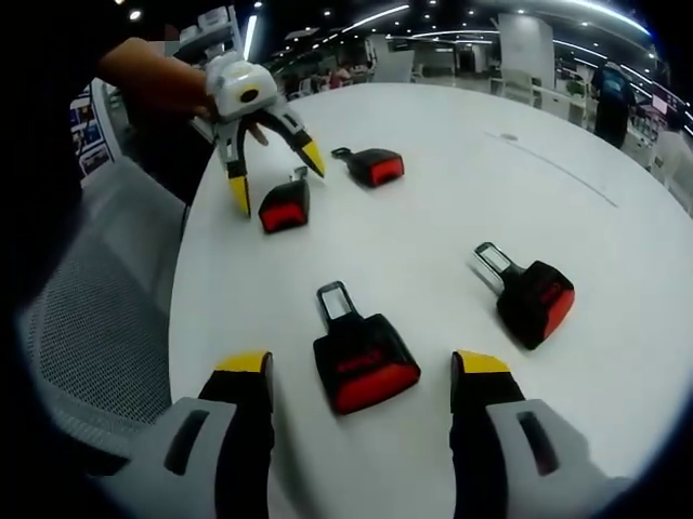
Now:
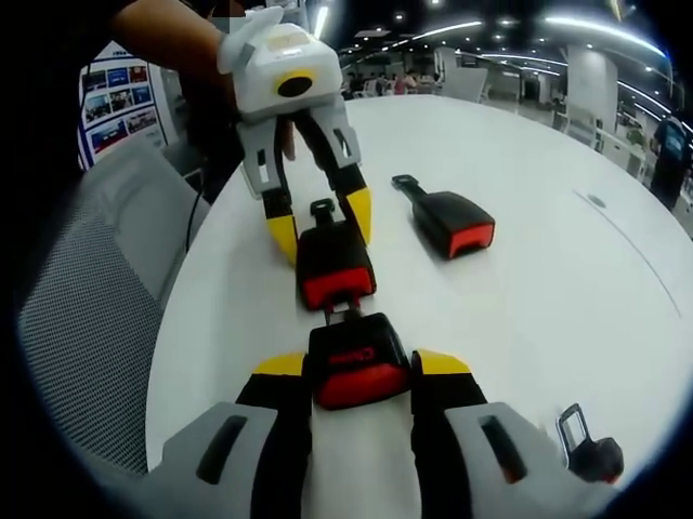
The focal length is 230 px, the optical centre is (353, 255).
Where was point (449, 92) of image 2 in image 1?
[380, 77]
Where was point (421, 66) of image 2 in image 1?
[354, 57]
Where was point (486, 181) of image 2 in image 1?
[406, 140]
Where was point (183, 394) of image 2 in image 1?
[200, 321]
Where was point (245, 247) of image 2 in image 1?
[229, 219]
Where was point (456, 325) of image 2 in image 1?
[384, 219]
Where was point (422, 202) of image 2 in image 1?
[352, 158]
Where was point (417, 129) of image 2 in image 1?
[349, 115]
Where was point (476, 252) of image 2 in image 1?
[395, 180]
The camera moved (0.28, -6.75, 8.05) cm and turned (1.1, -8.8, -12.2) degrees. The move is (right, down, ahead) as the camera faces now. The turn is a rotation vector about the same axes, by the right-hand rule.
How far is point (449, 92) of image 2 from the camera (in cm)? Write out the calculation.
In image 1: (380, 77)
Lens distortion: too large to triangulate
Estimated depth ≈ 120.6 cm
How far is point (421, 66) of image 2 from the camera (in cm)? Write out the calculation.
In image 1: (354, 57)
Lens distortion: too large to triangulate
Estimated depth ≈ 416.7 cm
